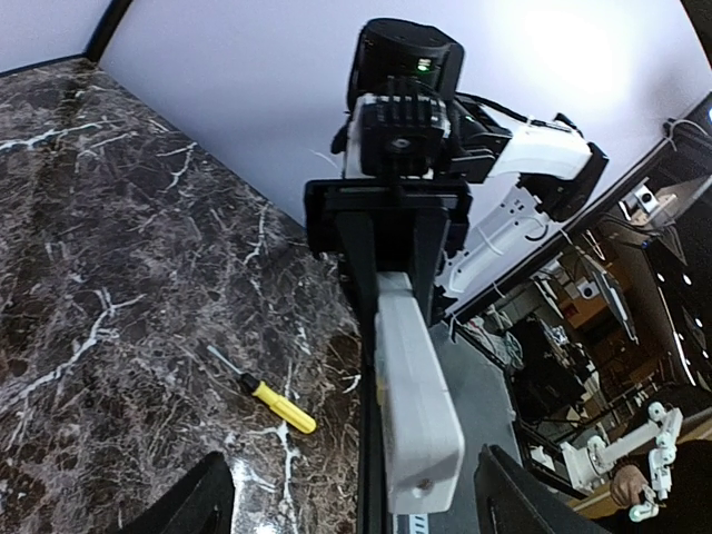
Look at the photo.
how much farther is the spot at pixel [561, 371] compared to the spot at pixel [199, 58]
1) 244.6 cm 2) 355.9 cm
1
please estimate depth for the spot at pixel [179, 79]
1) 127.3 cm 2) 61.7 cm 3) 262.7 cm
2
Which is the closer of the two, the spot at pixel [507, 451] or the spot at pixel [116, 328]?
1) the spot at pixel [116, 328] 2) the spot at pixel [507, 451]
1
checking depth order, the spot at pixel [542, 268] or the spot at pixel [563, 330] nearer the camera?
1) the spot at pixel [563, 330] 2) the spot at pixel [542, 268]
2
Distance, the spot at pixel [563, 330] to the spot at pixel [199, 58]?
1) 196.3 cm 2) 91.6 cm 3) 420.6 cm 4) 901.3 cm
3
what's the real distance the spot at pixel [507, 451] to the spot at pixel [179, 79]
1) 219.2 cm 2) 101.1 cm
2
